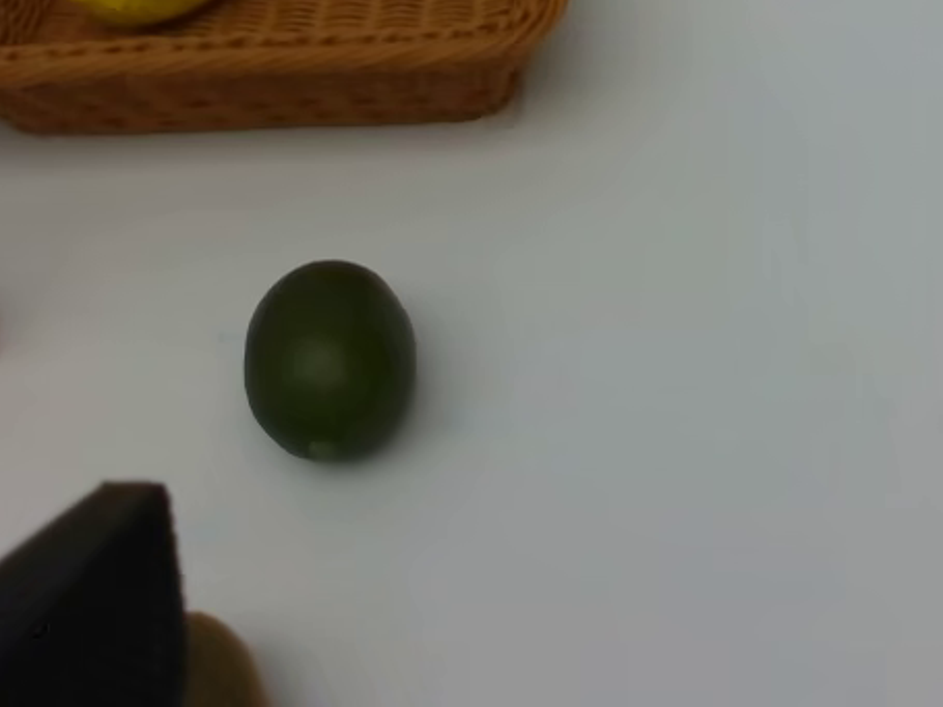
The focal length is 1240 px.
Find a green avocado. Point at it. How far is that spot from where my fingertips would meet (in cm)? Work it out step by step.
Where the fingertips would meet: at (624, 538), depth: about 12.0 cm
Green avocado: at (328, 345), depth: about 41.1 cm
Ahead = object depth - fingertip depth = 41.1 - 12.0 = 29.1 cm
Right of the fingertips: about -8.6 cm
Down from the fingertips: about 1.1 cm
Straight-line distance = sqrt(ahead^2 + right^2 + down^2) = sqrt(29.1^2 + (-8.6)^2 + 1.1^2) = 30.4 cm
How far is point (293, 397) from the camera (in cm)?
40.7
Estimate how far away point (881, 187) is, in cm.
50.1
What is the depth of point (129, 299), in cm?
50.0
